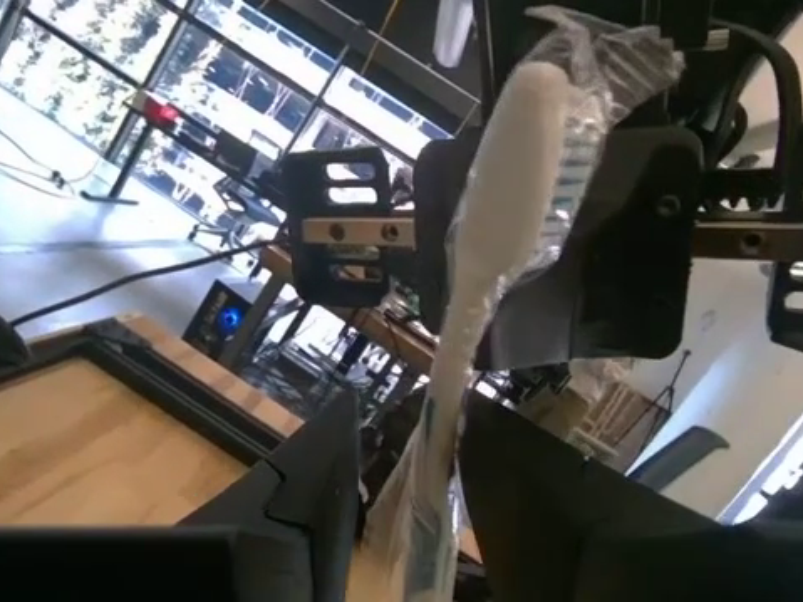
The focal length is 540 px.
gap between jaw tips and the toothbrush at 505,203? (in millimetres) Tell me briefly.
I estimate 46 millimetres.
